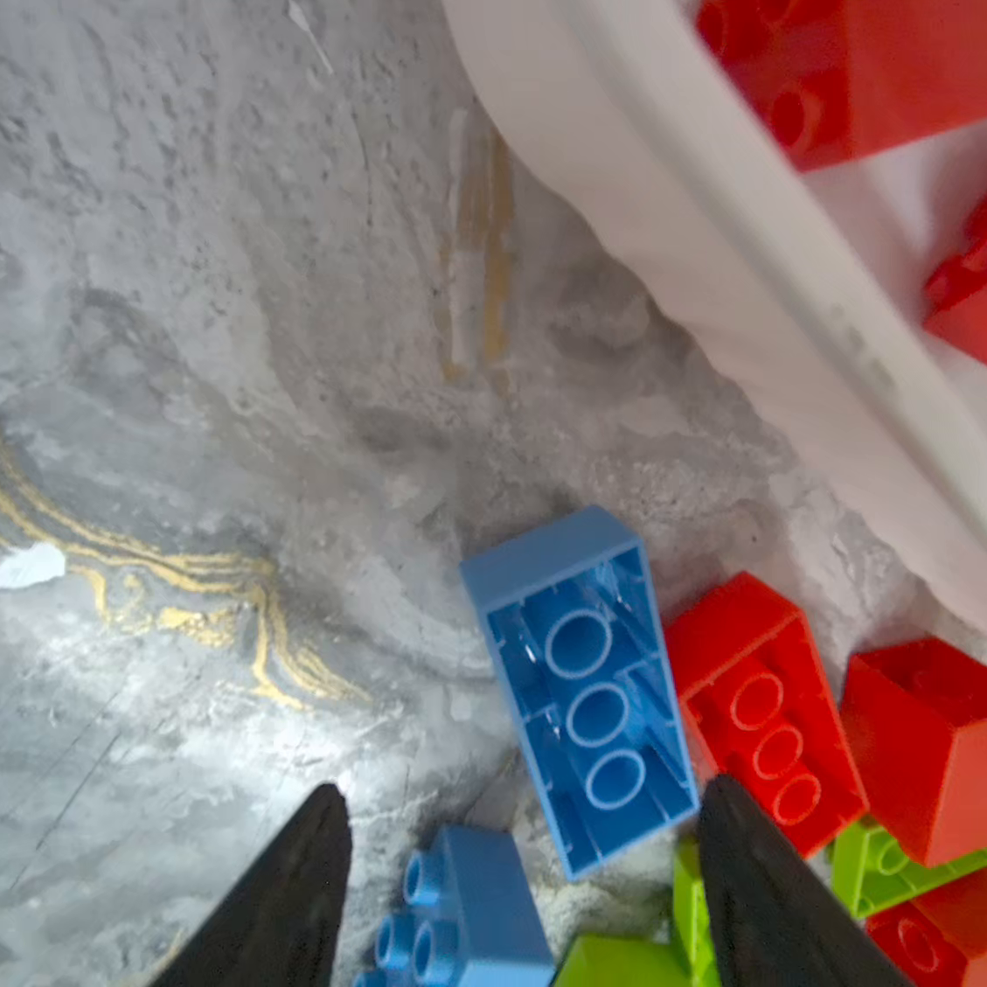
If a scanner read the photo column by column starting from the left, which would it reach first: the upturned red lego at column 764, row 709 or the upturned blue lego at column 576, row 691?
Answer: the upturned blue lego
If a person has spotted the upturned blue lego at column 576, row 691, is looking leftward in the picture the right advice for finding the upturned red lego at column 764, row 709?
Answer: no
